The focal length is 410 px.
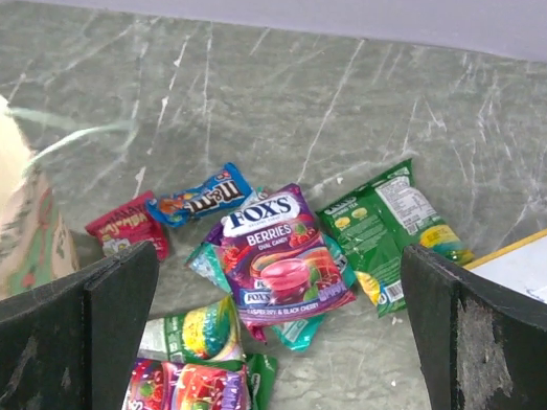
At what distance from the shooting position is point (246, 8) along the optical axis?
2.067ft

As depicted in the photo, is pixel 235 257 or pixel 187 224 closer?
pixel 235 257

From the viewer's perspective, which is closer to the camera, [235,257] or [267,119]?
[235,257]

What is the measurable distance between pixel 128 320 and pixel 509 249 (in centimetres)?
40.4

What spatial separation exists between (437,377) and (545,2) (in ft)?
2.032

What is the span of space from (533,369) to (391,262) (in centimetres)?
41.7

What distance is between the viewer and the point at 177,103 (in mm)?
595

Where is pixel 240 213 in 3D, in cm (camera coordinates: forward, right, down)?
(44.8, -3.6, 0.9)

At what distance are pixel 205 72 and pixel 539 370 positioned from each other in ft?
2.012

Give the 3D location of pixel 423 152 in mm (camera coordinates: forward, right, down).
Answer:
(554, 206, -73)

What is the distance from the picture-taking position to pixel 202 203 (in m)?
0.495

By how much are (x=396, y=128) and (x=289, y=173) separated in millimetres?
168

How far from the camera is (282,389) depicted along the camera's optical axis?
0.442 meters

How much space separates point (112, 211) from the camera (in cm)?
51.6

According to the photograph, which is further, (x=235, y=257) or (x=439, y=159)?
(x=439, y=159)

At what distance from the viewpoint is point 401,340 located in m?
0.458

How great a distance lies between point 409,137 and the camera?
0.564 m

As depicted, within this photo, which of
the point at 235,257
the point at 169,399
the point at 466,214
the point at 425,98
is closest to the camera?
the point at 169,399

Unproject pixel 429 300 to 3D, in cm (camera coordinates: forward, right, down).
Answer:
(11.6, 4.5, 2.7)

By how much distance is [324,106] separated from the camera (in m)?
0.588

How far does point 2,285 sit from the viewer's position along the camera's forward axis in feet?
0.914

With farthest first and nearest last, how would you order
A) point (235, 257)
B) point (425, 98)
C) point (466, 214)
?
1. point (425, 98)
2. point (466, 214)
3. point (235, 257)

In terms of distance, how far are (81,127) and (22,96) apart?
0.109 metres
